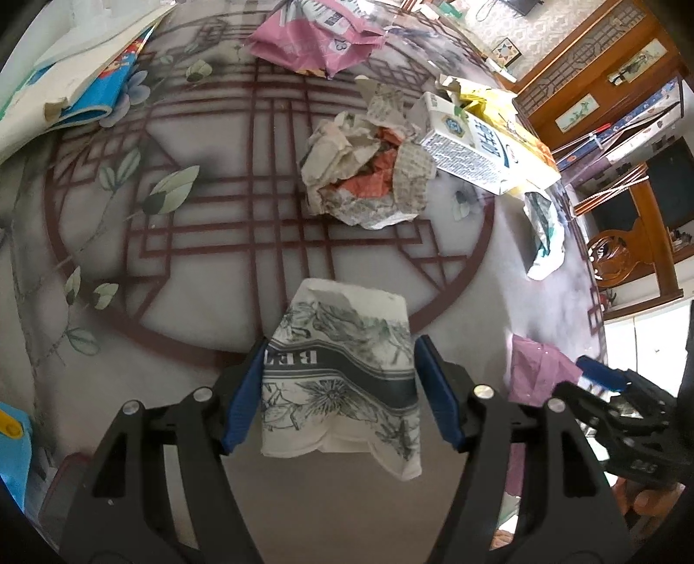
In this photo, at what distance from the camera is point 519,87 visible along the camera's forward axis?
1663 mm

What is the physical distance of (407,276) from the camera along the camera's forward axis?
164 millimetres

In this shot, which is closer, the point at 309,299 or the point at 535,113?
the point at 309,299

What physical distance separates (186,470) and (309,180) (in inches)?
4.45

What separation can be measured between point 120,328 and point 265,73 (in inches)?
8.80

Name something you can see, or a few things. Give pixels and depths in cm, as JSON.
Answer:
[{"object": "tabletop", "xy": [243, 269], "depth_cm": 13.3}]

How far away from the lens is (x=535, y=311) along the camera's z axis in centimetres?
20.3

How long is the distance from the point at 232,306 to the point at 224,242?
1.38 inches

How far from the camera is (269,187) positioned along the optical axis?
0.494 feet

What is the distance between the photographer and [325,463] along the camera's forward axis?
0.12m

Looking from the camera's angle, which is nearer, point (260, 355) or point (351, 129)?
point (260, 355)

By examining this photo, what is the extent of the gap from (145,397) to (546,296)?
333mm

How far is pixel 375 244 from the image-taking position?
6.42 inches

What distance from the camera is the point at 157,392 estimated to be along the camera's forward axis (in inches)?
3.93

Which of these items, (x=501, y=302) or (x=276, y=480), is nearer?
(x=276, y=480)

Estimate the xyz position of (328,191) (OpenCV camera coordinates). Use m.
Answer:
(-0.008, -0.040, 0.128)

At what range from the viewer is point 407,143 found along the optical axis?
11.2 cm

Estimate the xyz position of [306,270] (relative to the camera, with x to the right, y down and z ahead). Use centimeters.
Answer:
(-2.1, -0.1, 14.4)
